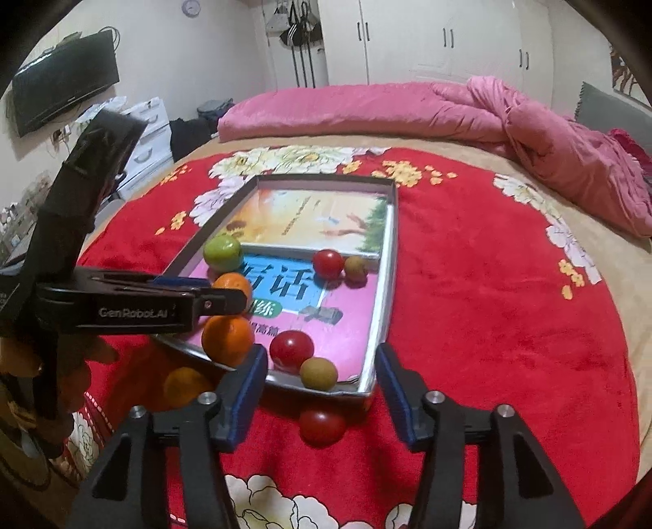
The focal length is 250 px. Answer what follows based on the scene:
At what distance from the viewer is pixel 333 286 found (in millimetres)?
237

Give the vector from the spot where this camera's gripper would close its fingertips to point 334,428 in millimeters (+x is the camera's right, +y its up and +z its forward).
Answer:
(6, -56, 13)

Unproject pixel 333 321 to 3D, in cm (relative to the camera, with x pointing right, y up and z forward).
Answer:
(0.8, -3.1, 21.1)

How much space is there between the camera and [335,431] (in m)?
0.142

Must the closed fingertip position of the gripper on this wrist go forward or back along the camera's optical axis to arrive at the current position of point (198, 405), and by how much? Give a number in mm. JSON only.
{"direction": "back", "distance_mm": 62}

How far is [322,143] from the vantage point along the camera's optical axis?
22.24 inches

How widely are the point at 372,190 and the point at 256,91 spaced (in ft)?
10.563

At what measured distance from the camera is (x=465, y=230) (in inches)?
10.51

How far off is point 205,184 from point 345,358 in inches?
16.92

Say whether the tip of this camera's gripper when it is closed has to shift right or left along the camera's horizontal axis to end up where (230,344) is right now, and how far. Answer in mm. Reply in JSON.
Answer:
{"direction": "left", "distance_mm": 67}

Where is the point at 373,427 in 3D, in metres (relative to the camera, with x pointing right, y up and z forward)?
(0.034, -0.097, 0.147)

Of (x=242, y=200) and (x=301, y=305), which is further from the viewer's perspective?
(x=242, y=200)

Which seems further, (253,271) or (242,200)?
(242,200)

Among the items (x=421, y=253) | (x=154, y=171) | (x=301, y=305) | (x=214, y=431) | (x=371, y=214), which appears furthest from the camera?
(x=154, y=171)

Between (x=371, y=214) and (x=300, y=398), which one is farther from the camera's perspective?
(x=371, y=214)

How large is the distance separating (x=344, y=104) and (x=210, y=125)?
4.501ft

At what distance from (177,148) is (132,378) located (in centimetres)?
163.3

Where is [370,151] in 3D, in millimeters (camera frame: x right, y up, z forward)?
(95, 269, 447)

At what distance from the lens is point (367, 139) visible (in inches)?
22.43

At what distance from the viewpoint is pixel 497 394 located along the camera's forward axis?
0.470ft

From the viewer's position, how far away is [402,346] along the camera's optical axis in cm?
18.6

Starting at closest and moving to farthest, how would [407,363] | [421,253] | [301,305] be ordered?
[407,363] < [301,305] < [421,253]

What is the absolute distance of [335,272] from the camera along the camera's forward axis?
23.0cm

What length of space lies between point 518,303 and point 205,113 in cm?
247.0

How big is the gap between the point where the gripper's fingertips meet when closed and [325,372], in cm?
3.2

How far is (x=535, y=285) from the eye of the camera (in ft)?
0.650

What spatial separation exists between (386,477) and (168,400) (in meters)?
0.166
